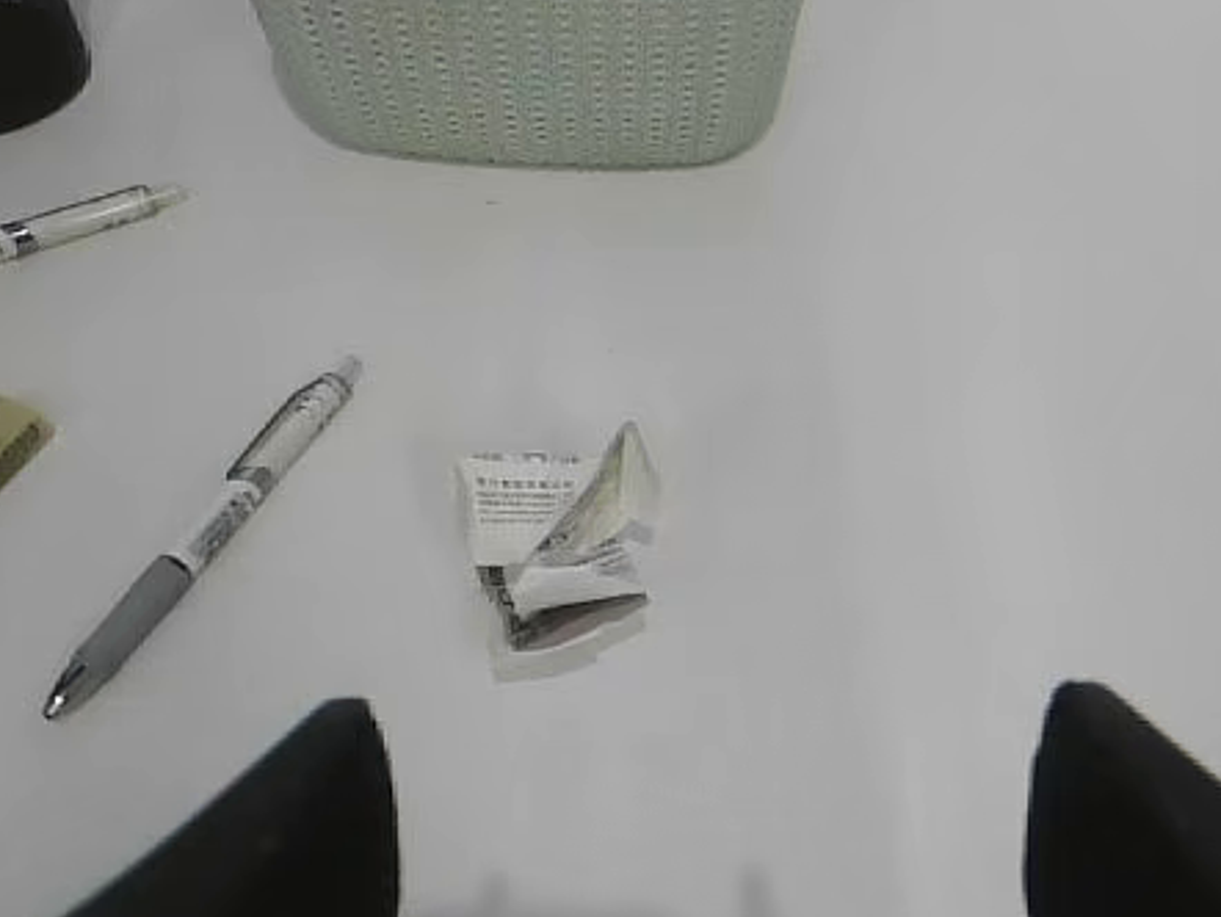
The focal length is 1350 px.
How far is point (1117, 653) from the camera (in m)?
0.398
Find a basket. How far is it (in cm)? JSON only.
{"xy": [603, 34], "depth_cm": 46.9}
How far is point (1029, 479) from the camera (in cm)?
43.7
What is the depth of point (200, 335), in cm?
46.2
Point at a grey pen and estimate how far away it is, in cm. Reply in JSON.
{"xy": [308, 410], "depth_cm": 43.5}
